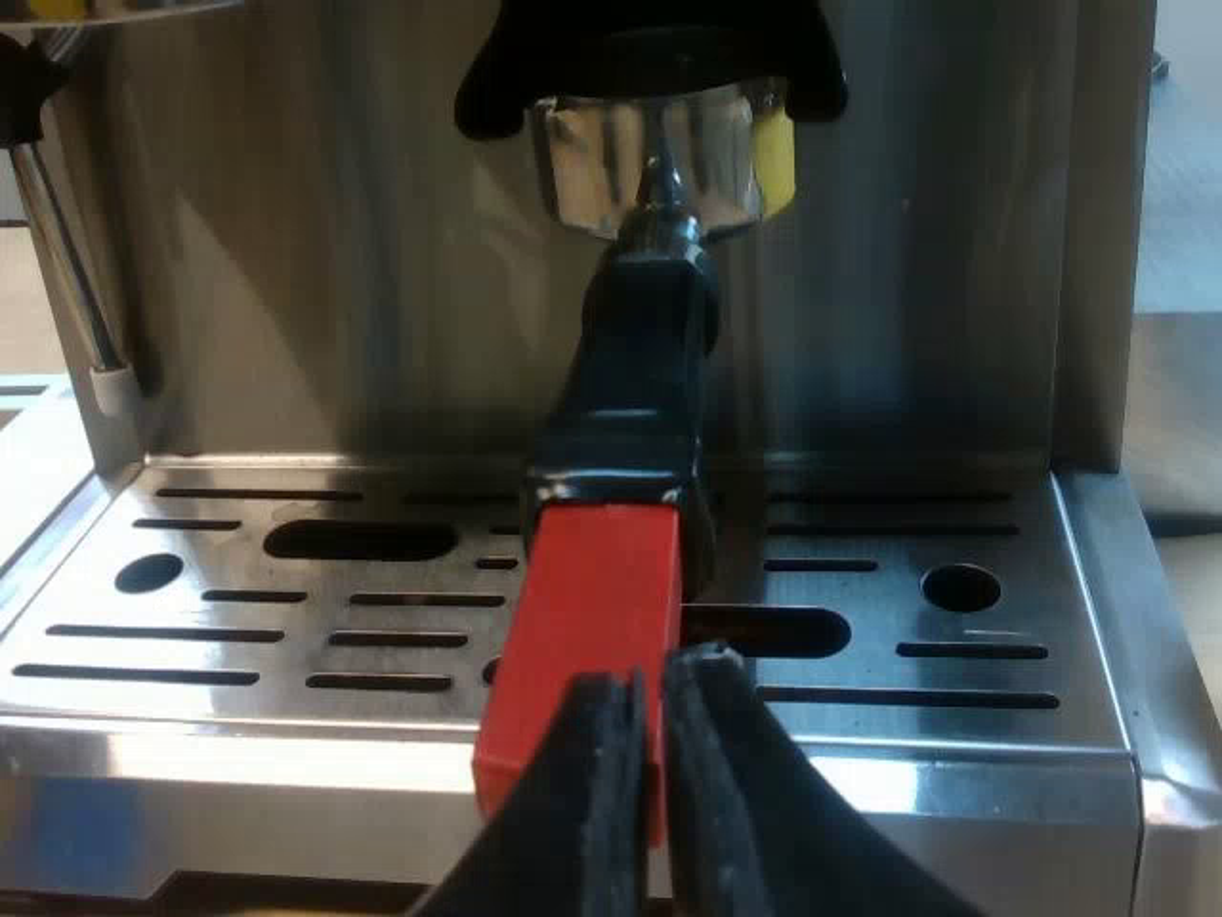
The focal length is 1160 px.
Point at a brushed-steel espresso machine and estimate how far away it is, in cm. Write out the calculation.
Position in the image: (316, 287)
Opposite edges: (90, 457), (1117, 457)
Size in pixels = 1117 - 90 = 1027 px
Real size ≈ 31.7 cm
Distance from the camera = focal length * real size / size in pixels = 1160 * 31.7 / 1027 = 35.8 cm
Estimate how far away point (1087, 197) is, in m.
0.300
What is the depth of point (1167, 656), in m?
0.271
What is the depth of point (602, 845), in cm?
7.9
